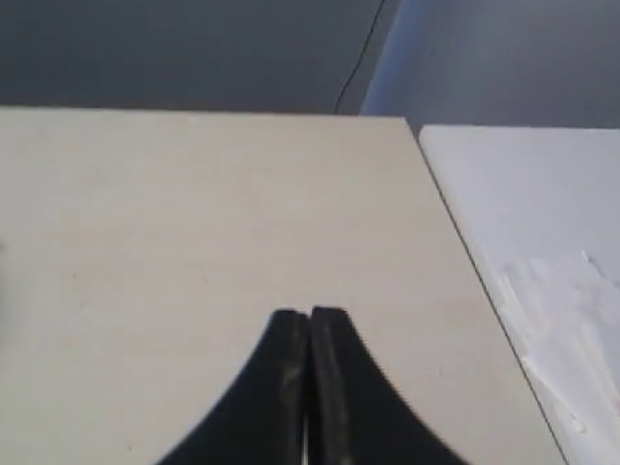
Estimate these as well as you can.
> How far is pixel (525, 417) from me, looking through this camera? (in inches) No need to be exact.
23 inches.
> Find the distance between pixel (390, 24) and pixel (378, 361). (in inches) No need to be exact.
25 inches.
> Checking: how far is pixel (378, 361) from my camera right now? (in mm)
594 millimeters.
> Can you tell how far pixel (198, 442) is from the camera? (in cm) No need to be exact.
8 centimeters.
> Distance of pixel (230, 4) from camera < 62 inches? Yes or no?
Yes.
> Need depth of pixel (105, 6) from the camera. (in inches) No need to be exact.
35 inches.
